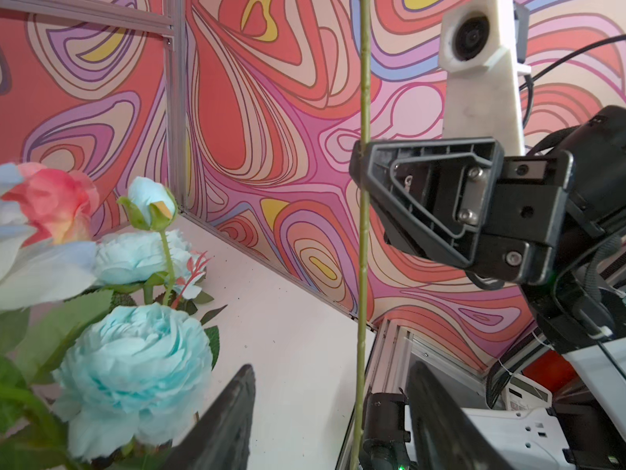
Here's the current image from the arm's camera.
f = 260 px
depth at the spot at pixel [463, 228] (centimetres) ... 13.1
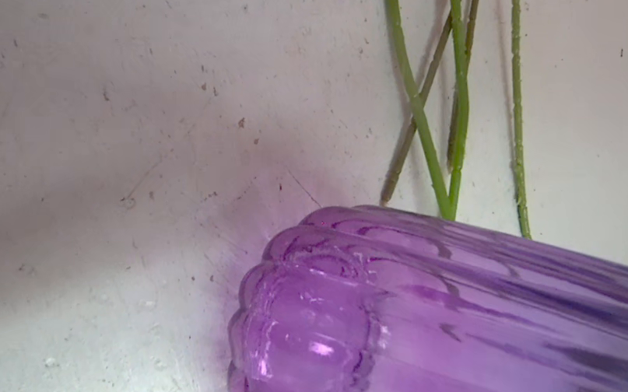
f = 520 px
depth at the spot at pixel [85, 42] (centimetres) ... 18.0
